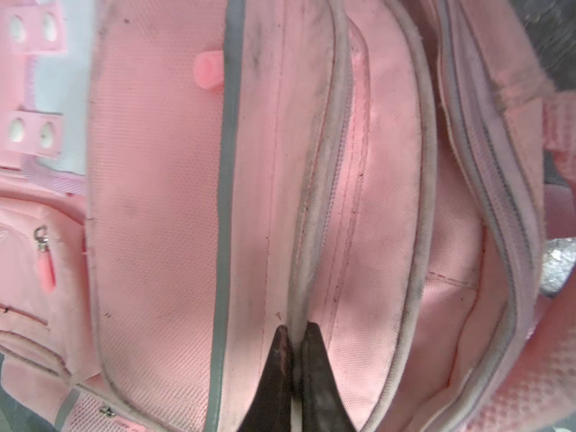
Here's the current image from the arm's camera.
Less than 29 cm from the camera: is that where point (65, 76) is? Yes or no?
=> Yes.
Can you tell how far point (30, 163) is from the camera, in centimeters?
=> 16.2
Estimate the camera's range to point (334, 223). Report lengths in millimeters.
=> 111
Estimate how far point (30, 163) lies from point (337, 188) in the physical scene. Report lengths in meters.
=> 0.197
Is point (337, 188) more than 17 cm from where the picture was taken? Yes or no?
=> No.
